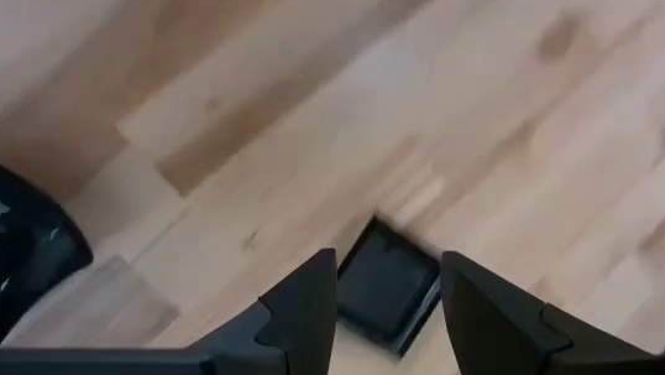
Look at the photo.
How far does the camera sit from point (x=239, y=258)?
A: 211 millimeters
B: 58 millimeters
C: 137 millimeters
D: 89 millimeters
A
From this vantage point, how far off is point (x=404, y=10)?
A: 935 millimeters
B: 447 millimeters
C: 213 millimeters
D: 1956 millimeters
C
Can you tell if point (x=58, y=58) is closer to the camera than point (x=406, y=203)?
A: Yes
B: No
A
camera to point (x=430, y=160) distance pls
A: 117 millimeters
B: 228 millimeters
B
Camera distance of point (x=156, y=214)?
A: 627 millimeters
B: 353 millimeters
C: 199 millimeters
C
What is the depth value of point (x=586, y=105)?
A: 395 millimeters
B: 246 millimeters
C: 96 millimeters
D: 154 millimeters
B
